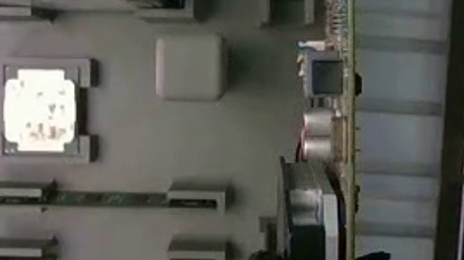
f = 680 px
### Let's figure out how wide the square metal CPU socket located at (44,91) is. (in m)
0.049 meters

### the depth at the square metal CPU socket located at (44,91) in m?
0.415 meters

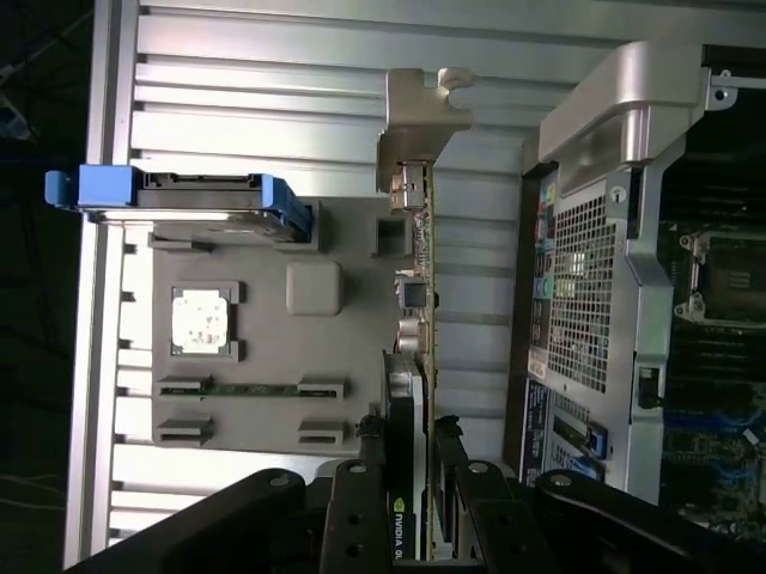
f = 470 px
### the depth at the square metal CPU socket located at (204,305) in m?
0.371 meters

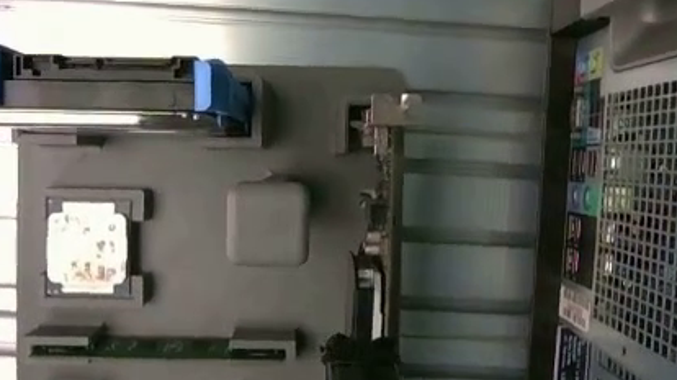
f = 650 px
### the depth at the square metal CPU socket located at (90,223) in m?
0.349 meters

